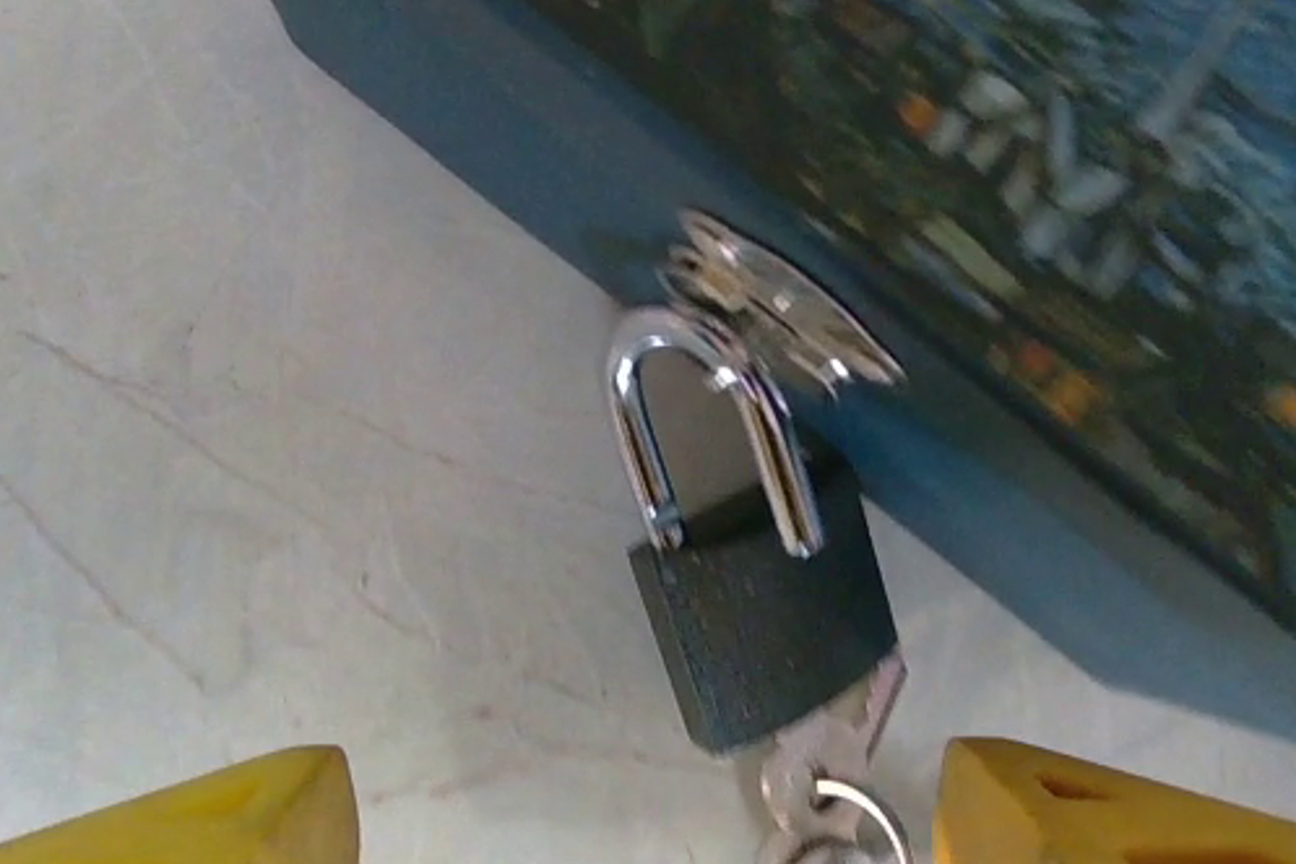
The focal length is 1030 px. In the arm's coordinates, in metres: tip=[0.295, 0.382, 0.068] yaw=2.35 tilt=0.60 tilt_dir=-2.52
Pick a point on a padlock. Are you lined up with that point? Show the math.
Padlock: at (763, 594)
Going straight down, the gripper lands at: (604, 715)
Offset right in the image ≈ 0.018 m
Offset up in the image ≈ 0.017 m
Image right, in the arm's axes = (cos(yaw), sin(yaw)) = (cos(2.35), sin(2.35)) = (-0.703, 0.711)
Image up, in the arm's axes = (-sin(yaw), cos(yaw)) = (-0.711, -0.703)
Move = offset right · image right + offset up · image up = 0.018 · (-0.703, 0.711) + 0.017 · (-0.711, -0.703) = (-0.025, 0.001) m
Goal = tip + move = (0.295, 0.382) + (-0.025, 0.001) = (0.270, 0.383) m
Distance to move = √((-0.025)² + 0.001²) = 0.025 m
Lined up (within 0.02 m)? 0.025 ≥ 0.02, so no
